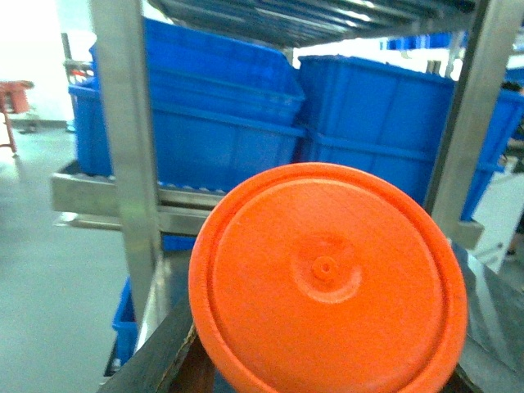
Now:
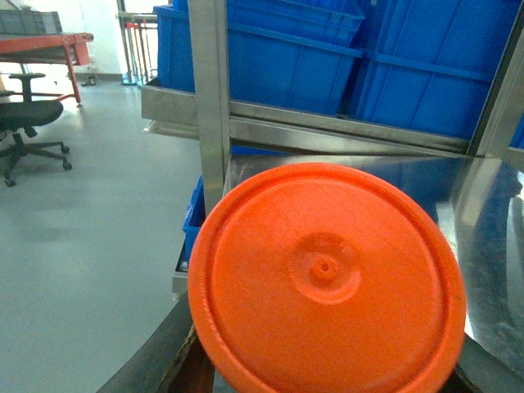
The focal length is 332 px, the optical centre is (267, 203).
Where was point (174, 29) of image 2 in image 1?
[95, 111]
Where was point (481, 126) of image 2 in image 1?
[428, 206]
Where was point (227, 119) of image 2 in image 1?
[155, 209]
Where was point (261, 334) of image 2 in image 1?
moved
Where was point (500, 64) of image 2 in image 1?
[441, 147]
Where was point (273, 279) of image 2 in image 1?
moved
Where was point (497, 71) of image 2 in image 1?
[438, 154]
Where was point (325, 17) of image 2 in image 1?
[264, 98]
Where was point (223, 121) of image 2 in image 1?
[150, 215]
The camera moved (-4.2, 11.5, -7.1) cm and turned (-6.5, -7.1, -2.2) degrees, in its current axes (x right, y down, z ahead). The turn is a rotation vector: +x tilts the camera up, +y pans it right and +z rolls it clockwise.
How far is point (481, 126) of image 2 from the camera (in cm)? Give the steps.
Same point in image 1: (428, 206)
Lens distortion: small
With the camera's turn undone = (428, 206) rotated by (6.5, 7.1, 2.2) degrees = (484, 175)
Parallax in y = 175 - 126 = 49 px
Pixels from centre = 175 - 203 = -28 px
Depth = (focal length * move down - pixels from centre * move ahead) / parallax = (332 * 11.5 - (-28) * (-7.1)) / 49 = (3818 - 198.8) / 49 = 3619.2 / 49 = 73.9 cm
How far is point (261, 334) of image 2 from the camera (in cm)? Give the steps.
Same point in image 1: it moved, so can't triangulate
Depth by eye ~ 6.3 cm
